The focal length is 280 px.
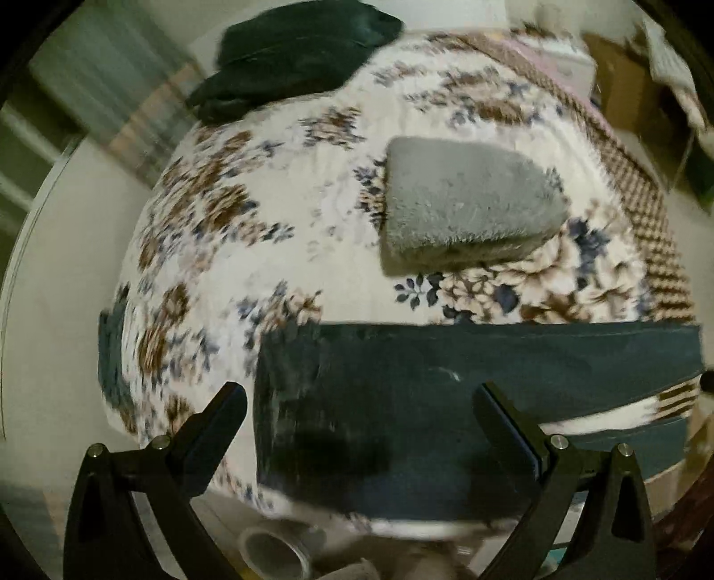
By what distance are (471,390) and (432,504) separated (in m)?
0.212

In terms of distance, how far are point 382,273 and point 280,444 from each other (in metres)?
0.364

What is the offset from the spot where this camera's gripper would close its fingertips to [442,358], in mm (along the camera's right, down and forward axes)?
(131, 53, 263)

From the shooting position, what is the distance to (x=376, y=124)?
24.35 inches

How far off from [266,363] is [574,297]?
1.856 feet

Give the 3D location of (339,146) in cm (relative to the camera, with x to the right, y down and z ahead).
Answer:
(-4.4, -40.3, 62.6)

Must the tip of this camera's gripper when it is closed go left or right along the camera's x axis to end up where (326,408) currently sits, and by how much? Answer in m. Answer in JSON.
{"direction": "left", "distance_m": 0.048}

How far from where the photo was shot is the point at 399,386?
0.400 metres

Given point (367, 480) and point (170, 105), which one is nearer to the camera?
point (367, 480)

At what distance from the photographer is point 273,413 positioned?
45.5cm

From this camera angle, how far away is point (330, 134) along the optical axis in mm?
657

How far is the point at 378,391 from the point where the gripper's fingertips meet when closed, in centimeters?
29.8

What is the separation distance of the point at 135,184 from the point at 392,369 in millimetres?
1576

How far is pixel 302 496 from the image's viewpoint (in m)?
0.410

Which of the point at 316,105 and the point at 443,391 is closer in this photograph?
the point at 443,391

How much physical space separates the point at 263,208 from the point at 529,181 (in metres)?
0.596

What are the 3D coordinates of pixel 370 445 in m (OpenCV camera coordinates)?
(0.024, 0.237, 0.405)

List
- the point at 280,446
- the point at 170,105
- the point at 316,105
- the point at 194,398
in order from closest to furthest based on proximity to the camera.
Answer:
1. the point at 280,446
2. the point at 194,398
3. the point at 316,105
4. the point at 170,105

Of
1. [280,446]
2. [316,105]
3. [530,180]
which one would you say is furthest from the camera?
[316,105]

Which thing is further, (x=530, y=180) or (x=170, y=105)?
(x=170, y=105)

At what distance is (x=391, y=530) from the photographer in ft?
1.182

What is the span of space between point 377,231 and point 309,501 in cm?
53.3

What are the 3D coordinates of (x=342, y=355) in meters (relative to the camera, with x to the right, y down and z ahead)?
(-0.023, 0.088, 0.436)

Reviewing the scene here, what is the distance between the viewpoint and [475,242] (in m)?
0.372

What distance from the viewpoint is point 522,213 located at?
0.343 m

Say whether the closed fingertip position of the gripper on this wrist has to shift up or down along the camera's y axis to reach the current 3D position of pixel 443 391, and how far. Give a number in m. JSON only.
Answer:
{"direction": "down", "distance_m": 0.101}

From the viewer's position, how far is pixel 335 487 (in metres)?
0.399
